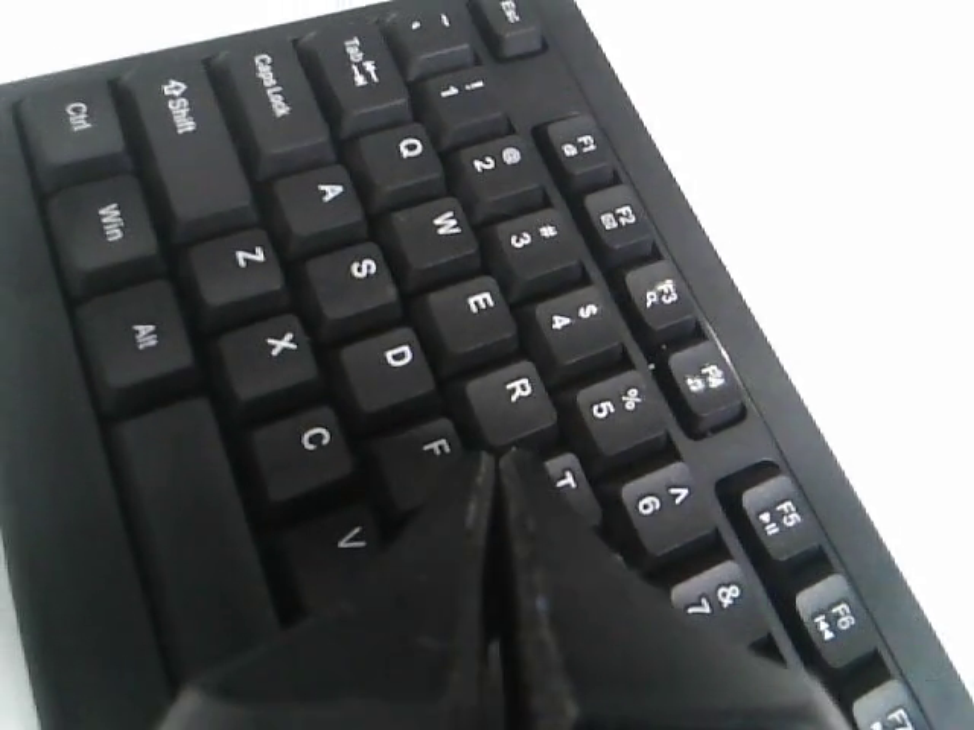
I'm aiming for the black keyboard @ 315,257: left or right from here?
Left.
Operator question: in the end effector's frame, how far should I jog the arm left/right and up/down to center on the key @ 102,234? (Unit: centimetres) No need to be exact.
Left 7 centimetres, up 4 centimetres.
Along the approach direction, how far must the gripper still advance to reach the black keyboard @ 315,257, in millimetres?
About 40 millimetres.
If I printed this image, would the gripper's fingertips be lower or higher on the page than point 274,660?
Higher.
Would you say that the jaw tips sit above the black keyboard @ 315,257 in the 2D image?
No.
